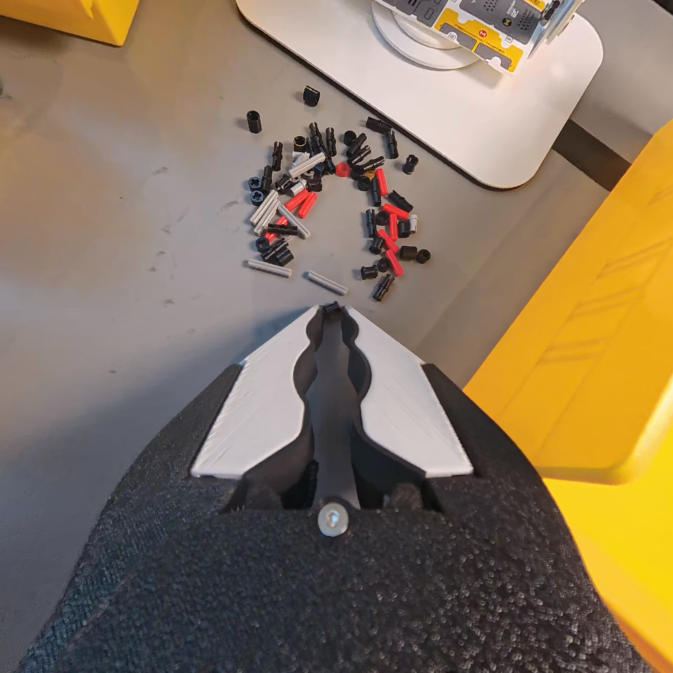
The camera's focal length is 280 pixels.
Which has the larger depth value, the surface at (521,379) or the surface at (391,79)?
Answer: surface at (391,79)
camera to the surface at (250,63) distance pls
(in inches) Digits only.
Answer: 6.9
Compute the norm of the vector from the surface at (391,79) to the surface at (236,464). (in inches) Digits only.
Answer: 9.2
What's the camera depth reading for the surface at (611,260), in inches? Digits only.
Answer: 4.6
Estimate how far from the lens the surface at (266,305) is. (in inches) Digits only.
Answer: 6.1
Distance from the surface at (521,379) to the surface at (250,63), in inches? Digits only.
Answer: 9.2
